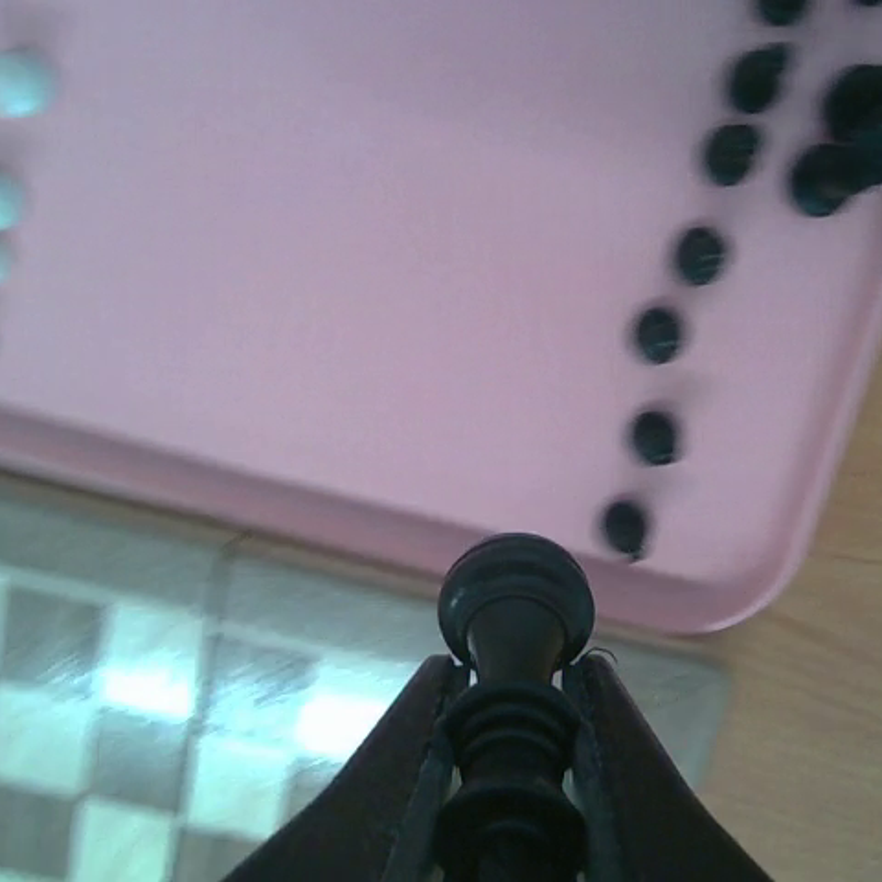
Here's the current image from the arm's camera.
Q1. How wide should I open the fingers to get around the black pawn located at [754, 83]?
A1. 1.3 centimetres.

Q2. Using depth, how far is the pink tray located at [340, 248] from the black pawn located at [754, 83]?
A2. 11.9 centimetres.

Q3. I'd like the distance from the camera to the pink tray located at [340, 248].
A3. 20.2 centimetres.

